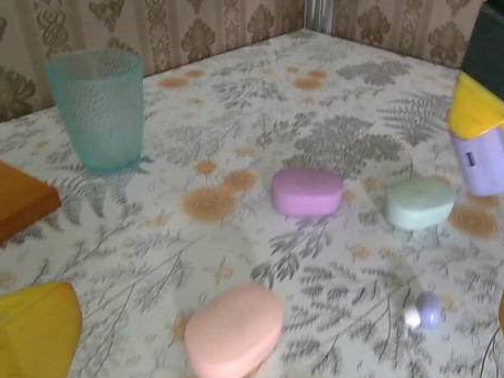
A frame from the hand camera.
(1) Is the pink case located at 236,331 more than 3 centimetres in width? True or false?
Solution: true
(2) I'm curious how wide the mint case located at 420,202 is. No need to be exact. Spell it out.
Solution: five centimetres
(3) Please compute the straight-line distance between the pink case located at 236,331 and the mint case located at 420,202. No need to be exact. Spell it out.
Solution: eighteen centimetres
(4) What's the actual width across the purple case located at 308,192? No need to be exact. Spell it out.
Solution: six centimetres
(5) Give me the depth of the tiny lilac-and-white earbud located at 424,311. No need to be exact. Spell it out.
Solution: twenty-six centimetres
(6) Find the depth of the pink case located at 236,331. No need to be exact. Spell it out.
Solution: twenty-three centimetres
